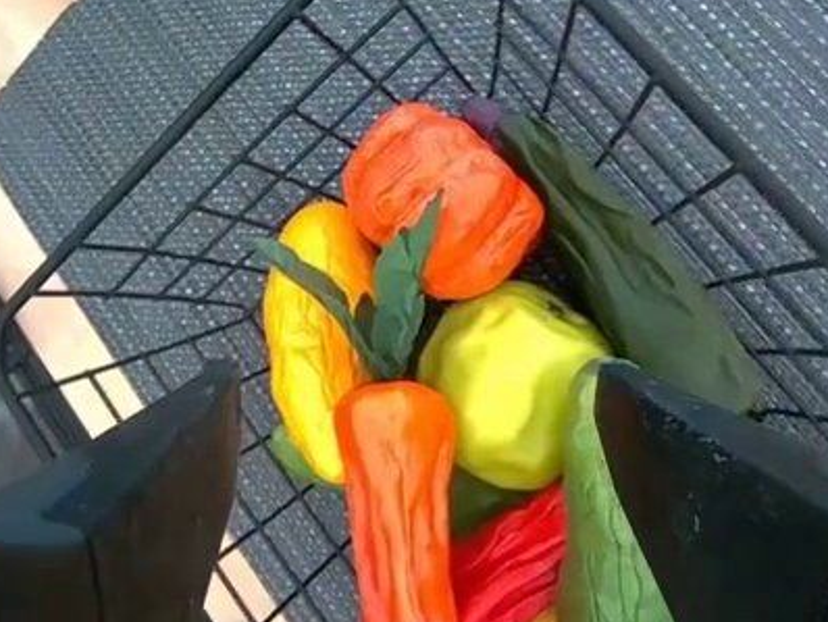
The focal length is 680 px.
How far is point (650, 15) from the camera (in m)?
0.276
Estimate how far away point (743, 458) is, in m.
0.073
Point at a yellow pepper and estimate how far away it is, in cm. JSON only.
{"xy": [317, 371], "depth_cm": 25.2}
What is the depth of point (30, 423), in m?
0.228
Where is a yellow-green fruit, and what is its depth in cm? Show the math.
Position in the image: (510, 344)
Opposite edges: (468, 469), (544, 289)
Size in pixels = √((544 - 468)² + (469 - 289)²) = 195 px
Physical size ≈ 7.1 cm
Distance = focal length · physical size / size in pixels = 680 · 7.1 / 195 = 24.8 cm
